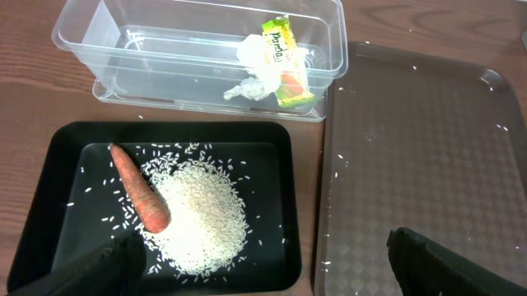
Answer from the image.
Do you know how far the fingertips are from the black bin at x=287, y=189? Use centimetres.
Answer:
23.4
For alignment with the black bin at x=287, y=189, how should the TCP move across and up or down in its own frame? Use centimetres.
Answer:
right: 2.8, down: 11.6
